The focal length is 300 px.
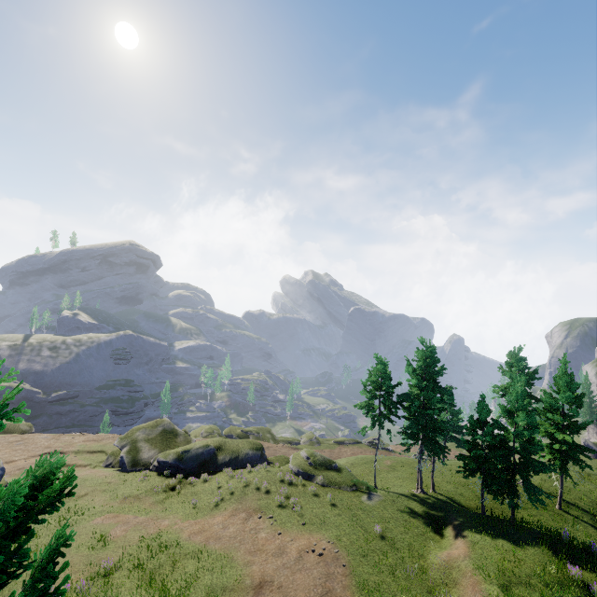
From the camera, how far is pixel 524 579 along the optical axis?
15.7 meters

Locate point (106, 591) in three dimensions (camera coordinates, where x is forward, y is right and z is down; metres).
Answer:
(16.30, -10.47, 16.02)

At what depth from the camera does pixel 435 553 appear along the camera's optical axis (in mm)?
18953

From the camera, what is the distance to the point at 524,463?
2259 centimetres

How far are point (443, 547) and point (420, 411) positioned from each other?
9.45m

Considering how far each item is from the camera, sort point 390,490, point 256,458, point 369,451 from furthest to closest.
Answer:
point 369,451
point 256,458
point 390,490

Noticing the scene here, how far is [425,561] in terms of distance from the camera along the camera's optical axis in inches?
736

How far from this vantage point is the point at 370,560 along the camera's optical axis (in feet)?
60.9

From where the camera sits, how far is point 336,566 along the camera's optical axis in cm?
1791

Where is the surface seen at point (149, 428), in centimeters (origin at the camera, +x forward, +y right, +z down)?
(3938, -1963, 1717)

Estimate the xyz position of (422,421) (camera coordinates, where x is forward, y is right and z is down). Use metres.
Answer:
(26.08, 10.80, 10.72)

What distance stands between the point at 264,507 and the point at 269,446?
33.4 m

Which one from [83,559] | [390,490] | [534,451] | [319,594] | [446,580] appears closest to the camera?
[319,594]

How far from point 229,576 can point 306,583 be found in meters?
4.55

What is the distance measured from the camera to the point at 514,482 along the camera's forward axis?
22.1 m

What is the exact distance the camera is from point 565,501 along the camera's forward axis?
26.7m

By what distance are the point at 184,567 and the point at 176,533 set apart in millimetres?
5421

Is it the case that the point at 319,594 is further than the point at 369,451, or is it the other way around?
the point at 369,451

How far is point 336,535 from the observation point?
808 inches

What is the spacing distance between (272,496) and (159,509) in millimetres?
10154

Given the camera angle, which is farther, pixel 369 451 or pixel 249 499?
pixel 369 451

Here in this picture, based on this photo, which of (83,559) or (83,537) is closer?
(83,559)

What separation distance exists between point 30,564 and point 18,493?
1.08 metres
